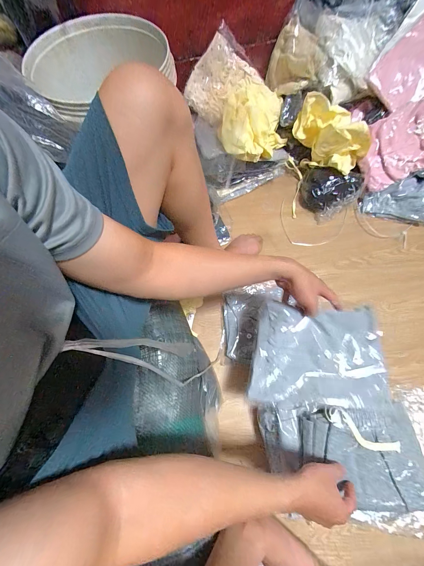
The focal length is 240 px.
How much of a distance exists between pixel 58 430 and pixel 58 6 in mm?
802

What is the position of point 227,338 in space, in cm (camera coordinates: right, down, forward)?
(4.1, 14.2, 61.8)

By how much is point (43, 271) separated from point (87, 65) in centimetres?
66.5

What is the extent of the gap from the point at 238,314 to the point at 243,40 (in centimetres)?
78.2

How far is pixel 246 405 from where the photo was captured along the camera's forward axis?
1.877ft

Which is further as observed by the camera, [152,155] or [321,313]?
[321,313]

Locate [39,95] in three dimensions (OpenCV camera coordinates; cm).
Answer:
(-32.0, -34.8, 44.9)

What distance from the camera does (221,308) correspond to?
25.90 inches

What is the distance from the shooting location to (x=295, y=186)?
78.1 cm

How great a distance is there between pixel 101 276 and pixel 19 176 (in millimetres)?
130

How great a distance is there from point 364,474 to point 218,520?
30.1 centimetres

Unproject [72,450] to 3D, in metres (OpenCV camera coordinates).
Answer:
(-0.156, 0.187, 0.271)

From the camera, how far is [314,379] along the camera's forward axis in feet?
1.556

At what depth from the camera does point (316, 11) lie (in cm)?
58.2

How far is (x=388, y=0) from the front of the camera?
646mm

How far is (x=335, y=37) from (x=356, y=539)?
1.166 m

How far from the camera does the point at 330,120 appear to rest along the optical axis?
2.168 ft

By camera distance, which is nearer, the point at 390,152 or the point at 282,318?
the point at 282,318

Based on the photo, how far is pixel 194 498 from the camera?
11.11 inches

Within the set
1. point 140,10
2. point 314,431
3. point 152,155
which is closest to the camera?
point 152,155

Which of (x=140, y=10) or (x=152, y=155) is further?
(x=140, y=10)

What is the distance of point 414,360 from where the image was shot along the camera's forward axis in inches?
23.68

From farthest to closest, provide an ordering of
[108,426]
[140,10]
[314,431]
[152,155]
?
1. [140,10]
2. [314,431]
3. [152,155]
4. [108,426]
